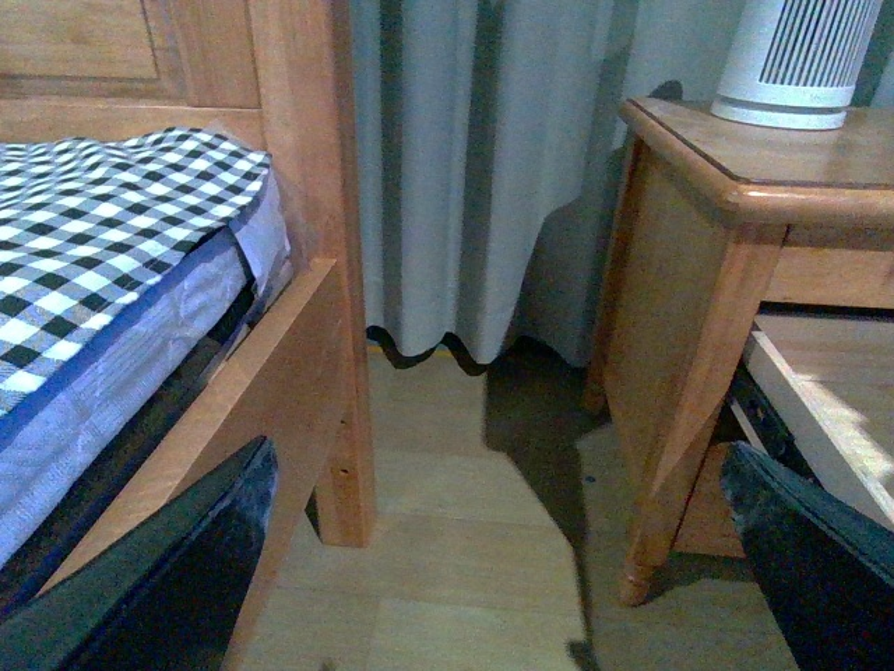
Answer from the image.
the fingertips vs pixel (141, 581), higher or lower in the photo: higher
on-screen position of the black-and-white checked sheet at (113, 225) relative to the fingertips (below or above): above
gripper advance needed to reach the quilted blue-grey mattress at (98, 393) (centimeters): 11.8
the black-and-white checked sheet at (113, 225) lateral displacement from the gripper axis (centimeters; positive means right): -18.1
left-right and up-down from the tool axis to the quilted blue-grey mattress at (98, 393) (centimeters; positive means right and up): [-15.9, -6.8]
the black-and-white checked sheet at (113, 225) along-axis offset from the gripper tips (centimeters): 20.2
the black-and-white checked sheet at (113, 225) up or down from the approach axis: down
